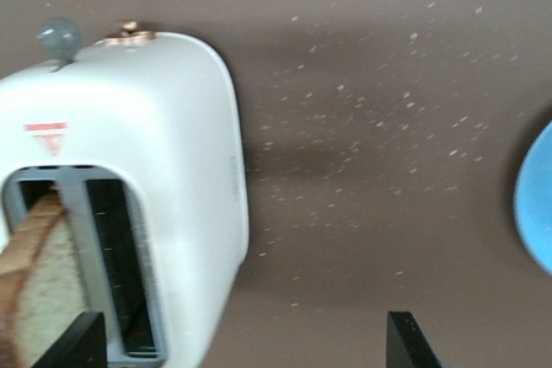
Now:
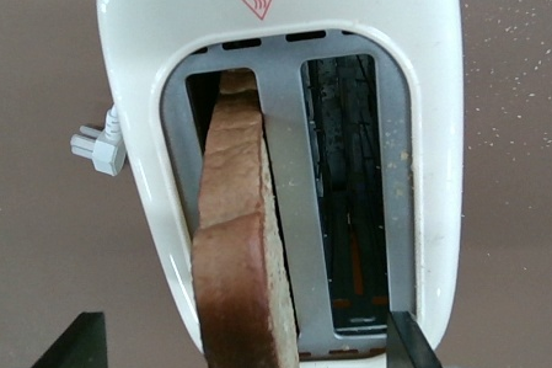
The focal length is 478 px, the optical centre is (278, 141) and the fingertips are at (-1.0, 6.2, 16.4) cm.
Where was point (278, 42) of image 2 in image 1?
[68, 168]
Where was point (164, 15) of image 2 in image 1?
[0, 149]
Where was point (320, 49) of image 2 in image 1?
[92, 174]
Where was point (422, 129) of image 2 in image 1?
[153, 226]
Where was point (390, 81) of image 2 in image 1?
[132, 197]
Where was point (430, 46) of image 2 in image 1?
[151, 179]
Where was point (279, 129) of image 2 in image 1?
[74, 217]
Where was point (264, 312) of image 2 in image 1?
[7, 326]
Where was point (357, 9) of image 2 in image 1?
[106, 156]
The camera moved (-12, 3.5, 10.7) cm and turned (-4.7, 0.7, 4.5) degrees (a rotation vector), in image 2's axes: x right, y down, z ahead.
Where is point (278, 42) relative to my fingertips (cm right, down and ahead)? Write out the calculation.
Same point in image 1: (68, 168)
Lens distortion: small
Corrected for the turn = (68, 168) rotated by (4.7, -0.7, -4.5) degrees = (63, 146)
Shift in x = 63 - 278 = -215 px
Pixels from centre = 63 - 278 = -215 px
Depth = (focal length × move right - pixels from centre × move ahead) / shift = (478 × (-12) - (-215) × 10.7) / (-215) = (-5736 - (-2300.5)) / (-215) = -3435.5 / (-215) = 16.0 cm
Right of the camera = (x - centre x) × depth / focal length = (278 - 278) × 16.0 / 478 = 0.0 cm
Down from the camera = (y - centre y) × depth / focal length = (42 - 141) × 16.0 / 478 = -3.3 cm
From the fingertips = (right, down, depth) - fingertips = (0.0, -3.3, 16.0) - (-1.0, 6.2, 16.4) = (1.0, -9.5, -0.4) cm
Would closing now pinch that exact spot? no
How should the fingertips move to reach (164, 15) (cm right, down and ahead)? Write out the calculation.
Same point in image 1: (0, 149)
Lens distortion: small
Corrected for the turn = (0, 149) rotated by (4.7, -0.7, -4.5) degrees = (-8, 132)
Shift in x = -8 - 164 = -172 px
Pixels from centre = -8 - 278 = -286 px
Depth = (focal length × move right - pixels from centre × move ahead) / shift = (478 × (-12) - (-286) × 10.7) / (-172) = (-5736 - (-3060.2)) / (-172) = -2675.8 / (-172) = 15.6 cm
Right of the camera = (x - centre x) × depth / focal length = (164 - 278) × 15.6 / 478 = -3.7 cm
Down from the camera = (y - centre y) × depth / focal length = (15 - 141) × 15.6 / 478 = -4.1 cm
From the fingertips = (right, down, depth) - fingertips = (-3.7, -4.1, 15.6) - (-1.0, 6.2, 16.4) = (-2.7, -10.3, -0.8) cm
Would closing now pinch that exact spot? no
